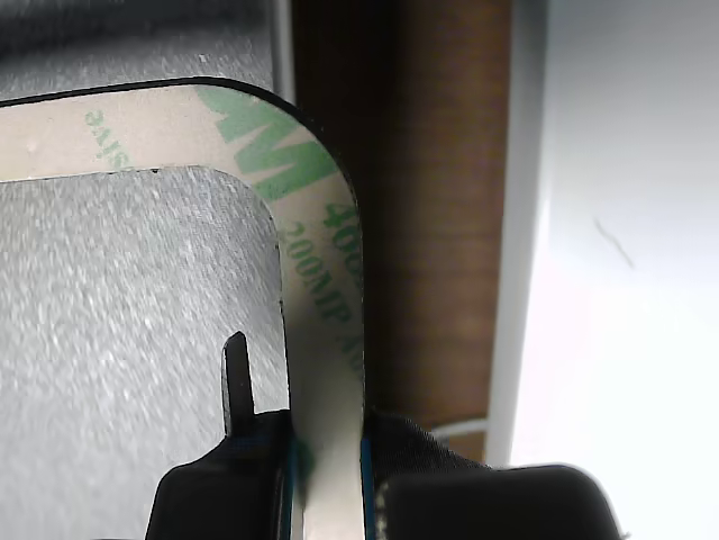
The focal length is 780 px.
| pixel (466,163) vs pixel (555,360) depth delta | 0.223 m |
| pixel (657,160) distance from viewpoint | 0.169 m |
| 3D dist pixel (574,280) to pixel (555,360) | 0.023 m |
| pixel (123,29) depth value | 0.108 m |
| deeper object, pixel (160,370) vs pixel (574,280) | pixel (574,280) |
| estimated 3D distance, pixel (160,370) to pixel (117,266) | 0.023 m |
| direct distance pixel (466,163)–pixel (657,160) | 0.254 m |
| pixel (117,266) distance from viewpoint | 0.129 m |
